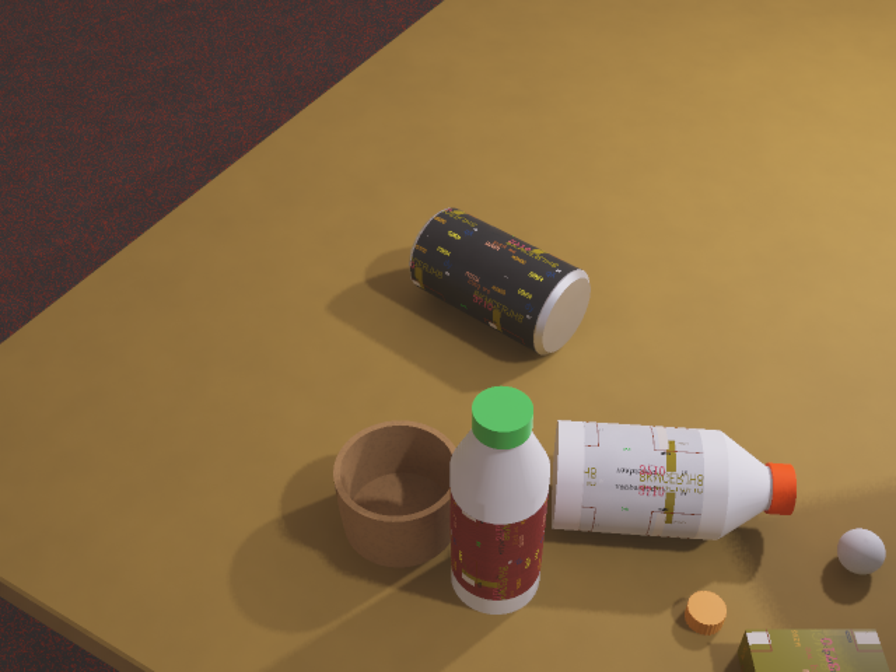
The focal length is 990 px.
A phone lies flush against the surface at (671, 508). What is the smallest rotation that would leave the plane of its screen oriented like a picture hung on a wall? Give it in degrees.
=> 23°
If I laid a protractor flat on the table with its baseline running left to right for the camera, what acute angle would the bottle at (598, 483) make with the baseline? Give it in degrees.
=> 5°
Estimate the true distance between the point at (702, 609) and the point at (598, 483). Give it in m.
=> 0.089m
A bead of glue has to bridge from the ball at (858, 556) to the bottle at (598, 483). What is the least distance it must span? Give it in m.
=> 0.032m
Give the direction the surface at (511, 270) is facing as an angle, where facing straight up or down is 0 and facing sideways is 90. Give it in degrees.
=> 26°
